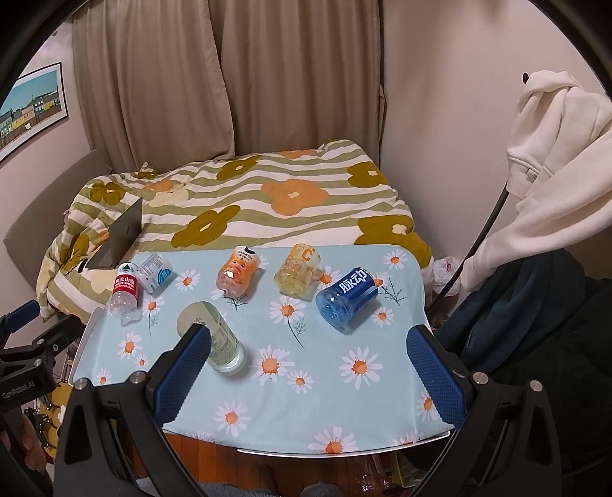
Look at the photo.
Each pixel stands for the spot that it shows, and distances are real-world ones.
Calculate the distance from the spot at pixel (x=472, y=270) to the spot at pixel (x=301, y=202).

78.3 centimetres

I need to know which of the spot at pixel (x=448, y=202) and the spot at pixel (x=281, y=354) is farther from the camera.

the spot at pixel (x=448, y=202)

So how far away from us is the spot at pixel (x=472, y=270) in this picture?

25.3 centimetres

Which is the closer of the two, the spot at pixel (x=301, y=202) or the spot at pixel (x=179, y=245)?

the spot at pixel (x=179, y=245)

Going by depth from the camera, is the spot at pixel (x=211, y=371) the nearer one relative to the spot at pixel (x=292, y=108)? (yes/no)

yes

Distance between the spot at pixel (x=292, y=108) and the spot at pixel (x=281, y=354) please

147.7 centimetres

